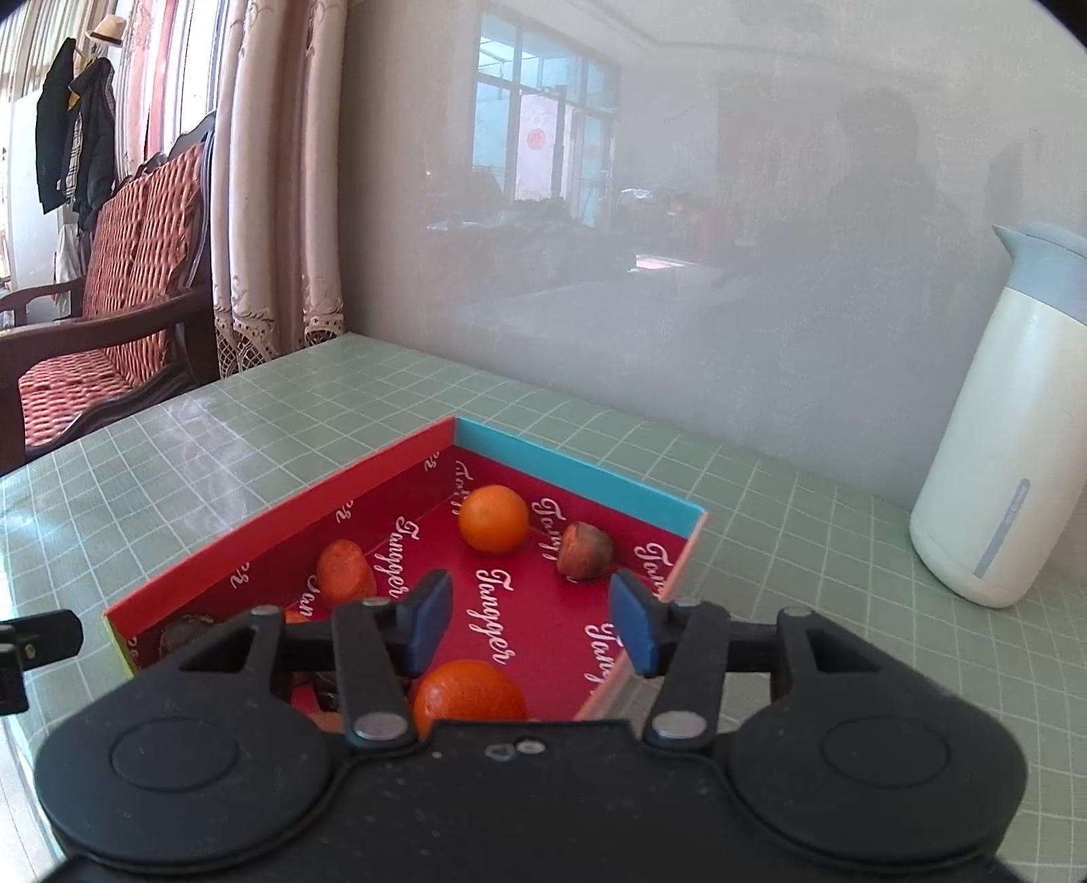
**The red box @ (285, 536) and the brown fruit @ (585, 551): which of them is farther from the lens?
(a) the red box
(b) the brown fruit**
b

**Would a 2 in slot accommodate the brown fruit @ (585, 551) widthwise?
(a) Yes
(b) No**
a

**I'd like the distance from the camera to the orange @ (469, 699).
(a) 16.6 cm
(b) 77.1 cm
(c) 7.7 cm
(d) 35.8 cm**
a

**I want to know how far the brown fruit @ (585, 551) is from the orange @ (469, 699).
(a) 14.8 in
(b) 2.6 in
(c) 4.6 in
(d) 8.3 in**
c

